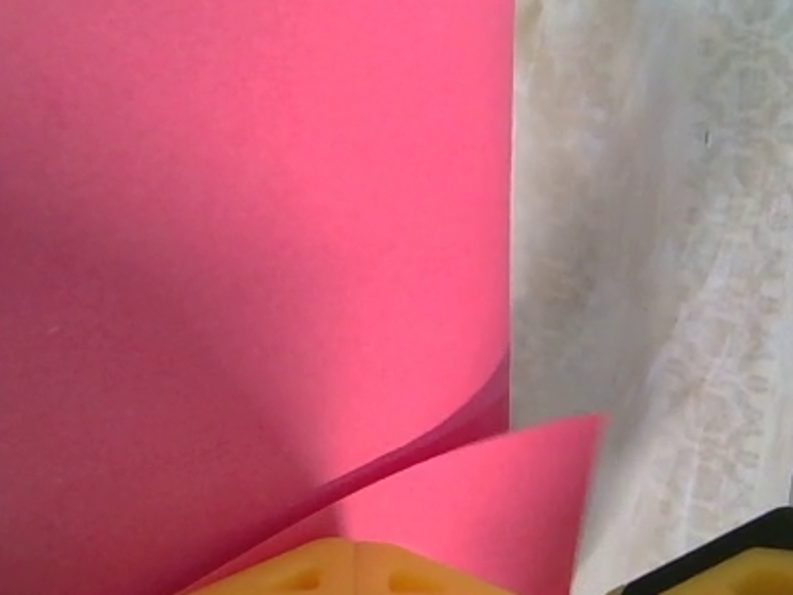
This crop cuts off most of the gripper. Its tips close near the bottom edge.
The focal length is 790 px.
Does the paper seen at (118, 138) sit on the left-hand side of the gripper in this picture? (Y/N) Y.
